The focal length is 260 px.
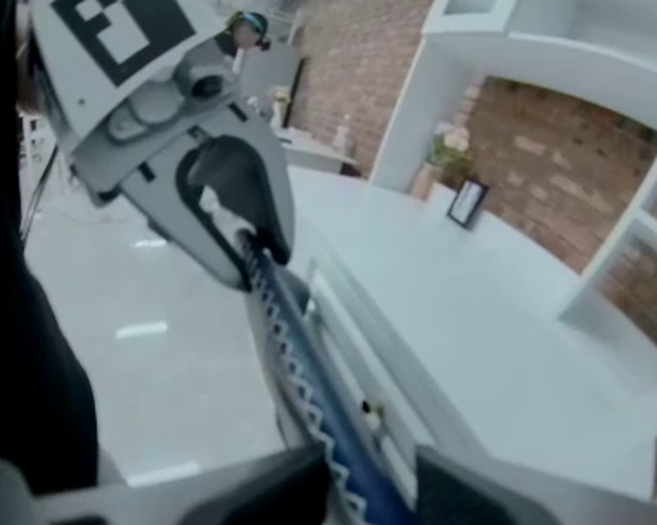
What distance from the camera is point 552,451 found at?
14.3cm

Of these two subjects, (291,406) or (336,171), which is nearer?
(291,406)

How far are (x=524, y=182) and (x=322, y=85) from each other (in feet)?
6.008

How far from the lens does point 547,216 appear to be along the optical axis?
61.3cm

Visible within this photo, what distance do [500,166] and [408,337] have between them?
0.802 meters

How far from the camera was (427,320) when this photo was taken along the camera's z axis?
0.915 ft

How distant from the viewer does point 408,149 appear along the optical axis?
0.870 metres

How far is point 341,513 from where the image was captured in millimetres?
78

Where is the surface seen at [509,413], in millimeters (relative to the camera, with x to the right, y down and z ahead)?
(167, 134, 177)

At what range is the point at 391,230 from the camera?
0.530 meters

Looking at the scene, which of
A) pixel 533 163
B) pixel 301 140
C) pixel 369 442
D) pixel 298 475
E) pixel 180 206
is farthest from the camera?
pixel 301 140

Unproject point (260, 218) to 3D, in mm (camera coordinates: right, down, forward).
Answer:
(-49, -32, 189)

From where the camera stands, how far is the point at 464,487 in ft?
0.180

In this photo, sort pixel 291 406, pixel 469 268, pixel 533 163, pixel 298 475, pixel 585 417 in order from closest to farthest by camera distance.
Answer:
pixel 298 475, pixel 291 406, pixel 585 417, pixel 469 268, pixel 533 163

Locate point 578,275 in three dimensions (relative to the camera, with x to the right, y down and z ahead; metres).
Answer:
(0.665, -0.002, 0.522)

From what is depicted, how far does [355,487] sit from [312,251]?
0.383 meters

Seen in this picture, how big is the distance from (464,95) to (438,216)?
482 mm

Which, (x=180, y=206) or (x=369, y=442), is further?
(x=180, y=206)

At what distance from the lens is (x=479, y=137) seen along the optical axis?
2.693 feet

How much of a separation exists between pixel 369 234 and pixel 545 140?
2.170 ft

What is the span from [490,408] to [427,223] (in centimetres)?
55.7

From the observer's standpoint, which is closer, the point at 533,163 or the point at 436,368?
the point at 436,368

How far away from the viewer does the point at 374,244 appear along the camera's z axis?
43.9 cm
